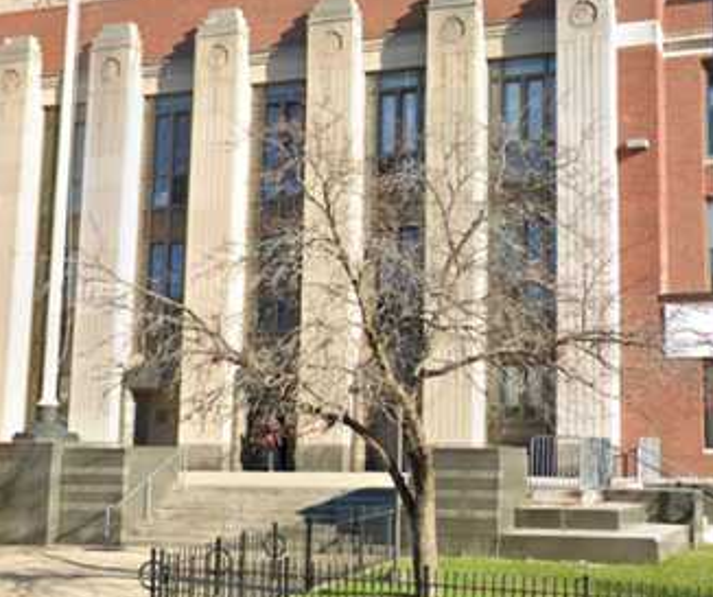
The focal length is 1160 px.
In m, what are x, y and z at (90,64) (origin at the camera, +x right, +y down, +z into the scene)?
(-8.77, -7.78, 38.75)

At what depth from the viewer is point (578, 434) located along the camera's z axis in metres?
29.7

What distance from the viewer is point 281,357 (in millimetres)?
15406

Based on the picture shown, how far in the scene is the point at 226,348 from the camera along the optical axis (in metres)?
14.7

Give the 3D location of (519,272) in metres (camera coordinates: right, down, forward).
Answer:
(2.35, -0.38, 16.48)

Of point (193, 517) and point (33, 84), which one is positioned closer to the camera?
point (193, 517)

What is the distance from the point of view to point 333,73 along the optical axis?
35.0m

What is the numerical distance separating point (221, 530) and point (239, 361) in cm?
1133

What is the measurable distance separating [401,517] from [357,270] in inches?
284

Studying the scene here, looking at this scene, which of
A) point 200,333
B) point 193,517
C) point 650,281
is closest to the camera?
point 200,333

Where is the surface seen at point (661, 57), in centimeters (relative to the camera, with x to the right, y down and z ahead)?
(873, -689, 3238)

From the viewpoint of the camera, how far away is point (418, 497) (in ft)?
46.3

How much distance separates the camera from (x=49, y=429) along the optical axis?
26.1 meters

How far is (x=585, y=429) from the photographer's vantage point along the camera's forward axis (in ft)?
97.4

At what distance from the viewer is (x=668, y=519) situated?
23.9 m

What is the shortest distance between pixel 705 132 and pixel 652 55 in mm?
2685

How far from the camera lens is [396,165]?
20614mm

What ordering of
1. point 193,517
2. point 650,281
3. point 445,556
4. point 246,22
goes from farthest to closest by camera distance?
point 246,22 → point 650,281 → point 193,517 → point 445,556

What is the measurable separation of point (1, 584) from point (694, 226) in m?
20.9

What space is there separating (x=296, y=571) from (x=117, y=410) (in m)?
19.4

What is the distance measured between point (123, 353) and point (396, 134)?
10298 mm

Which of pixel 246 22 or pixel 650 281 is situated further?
pixel 246 22

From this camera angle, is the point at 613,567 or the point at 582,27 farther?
the point at 582,27
